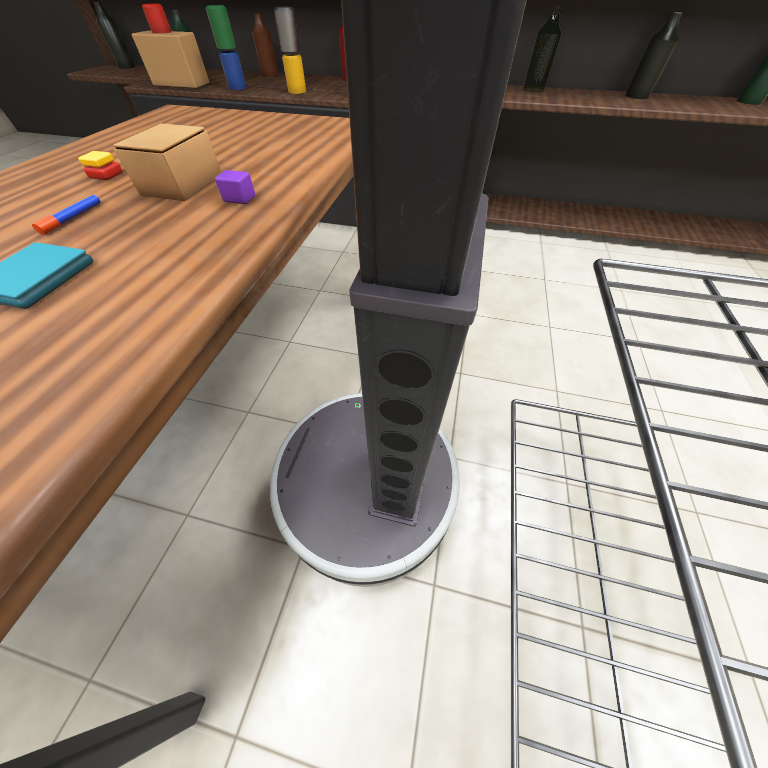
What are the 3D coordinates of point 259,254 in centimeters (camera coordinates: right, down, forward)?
(-23.3, -24.3, 58.4)

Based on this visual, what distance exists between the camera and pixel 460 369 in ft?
4.496

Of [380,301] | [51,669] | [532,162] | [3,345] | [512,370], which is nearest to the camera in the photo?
[380,301]

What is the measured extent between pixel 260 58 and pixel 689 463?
116.59 inches

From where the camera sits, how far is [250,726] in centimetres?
72.5

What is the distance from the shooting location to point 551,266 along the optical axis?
1.844 metres

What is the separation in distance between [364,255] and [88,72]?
125.25 inches

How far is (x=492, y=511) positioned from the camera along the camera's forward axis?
1.013m

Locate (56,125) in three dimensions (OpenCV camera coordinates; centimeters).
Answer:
(-333.5, -263.2, 317.5)

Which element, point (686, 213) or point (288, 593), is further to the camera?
point (686, 213)

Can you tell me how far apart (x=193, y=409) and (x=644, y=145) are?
2.836 meters

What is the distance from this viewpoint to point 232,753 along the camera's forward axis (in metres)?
0.700

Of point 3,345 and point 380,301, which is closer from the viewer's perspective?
point 380,301

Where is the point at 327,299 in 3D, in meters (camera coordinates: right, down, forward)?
(-0.300, -0.449, 1.657)

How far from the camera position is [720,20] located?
146.5 cm

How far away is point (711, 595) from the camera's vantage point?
878mm

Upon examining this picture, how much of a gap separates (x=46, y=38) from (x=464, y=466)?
4.708 metres

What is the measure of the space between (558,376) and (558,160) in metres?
1.598

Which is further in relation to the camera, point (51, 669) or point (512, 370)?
point (512, 370)

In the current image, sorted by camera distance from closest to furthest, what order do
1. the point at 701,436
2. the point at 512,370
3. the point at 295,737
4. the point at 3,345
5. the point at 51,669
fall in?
the point at 701,436
the point at 3,345
the point at 295,737
the point at 51,669
the point at 512,370

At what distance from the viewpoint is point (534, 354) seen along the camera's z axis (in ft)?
4.673

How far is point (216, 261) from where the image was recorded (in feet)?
1.844

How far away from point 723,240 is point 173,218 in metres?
2.800
